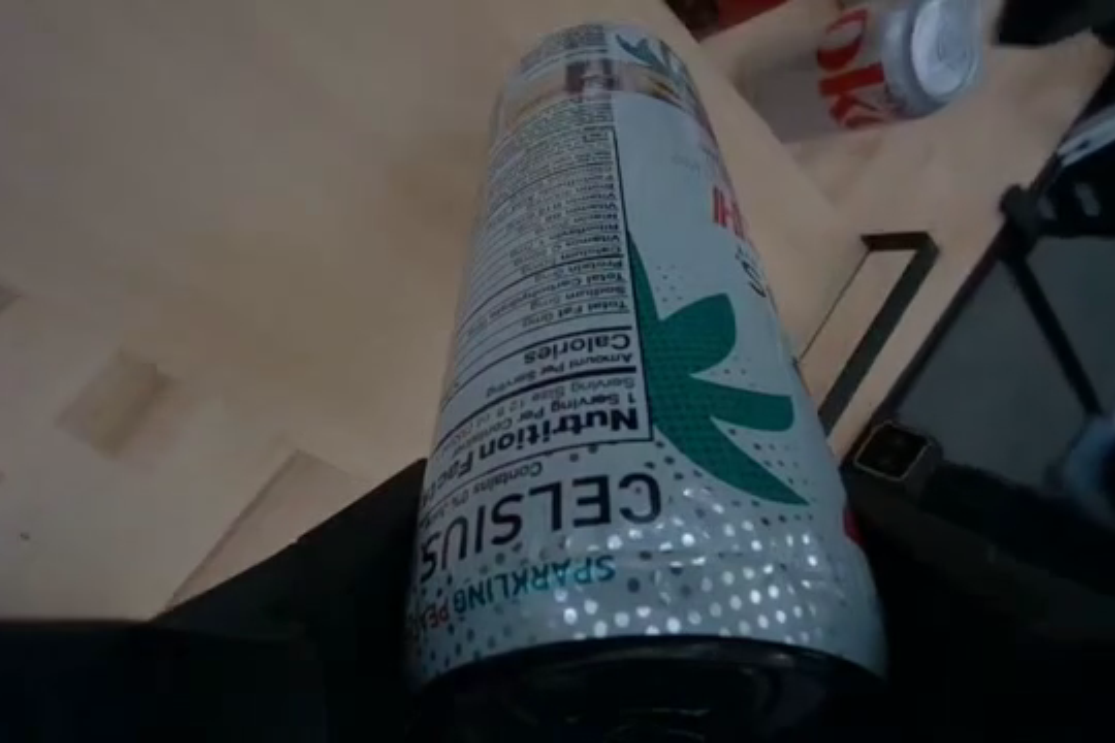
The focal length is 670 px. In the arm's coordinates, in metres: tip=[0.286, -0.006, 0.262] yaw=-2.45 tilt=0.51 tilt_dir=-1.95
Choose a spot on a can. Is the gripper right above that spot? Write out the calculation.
Can: at (616, 393)
Spot straight below the gripper: (420, 396)
Gap right in the image ≈ -0.015 m (as if seen from straight overhead; perspective puts the point's pixel right of the landing spot)
Gap up in the image ≈ 0.021 m
Image right, in the arm's axes = (cos(yaw), sin(yaw)) = (cos(-2.45), sin(-2.45)) = (-0.770, -0.638)
Image up, in the arm's axes = (-sin(yaw), cos(yaw)) = (0.638, -0.770)
Move = gap right · image right + gap up · image up = -0.015 · (-0.770, -0.638) + 0.021 · (0.638, -0.770) = (0.025, -0.007) m
Goal = tip + move = (0.286, -0.006) + (0.025, -0.007) = (0.311, -0.013) m
Distance to move = √(0.025² + (-0.007)²) = 0.026 m
Lined up (within 0.02 m)? 0.026 ≥ 0.02, so no
